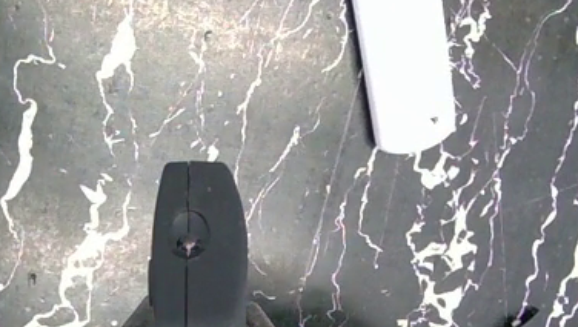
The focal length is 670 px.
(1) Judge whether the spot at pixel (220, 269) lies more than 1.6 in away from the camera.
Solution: yes
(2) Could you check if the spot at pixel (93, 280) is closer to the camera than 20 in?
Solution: yes
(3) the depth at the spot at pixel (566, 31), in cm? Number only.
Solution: 40.8
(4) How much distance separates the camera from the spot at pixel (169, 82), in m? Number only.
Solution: 0.322
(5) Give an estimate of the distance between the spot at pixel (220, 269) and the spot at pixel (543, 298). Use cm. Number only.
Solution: 40.6
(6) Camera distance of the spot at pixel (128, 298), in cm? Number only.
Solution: 33.5
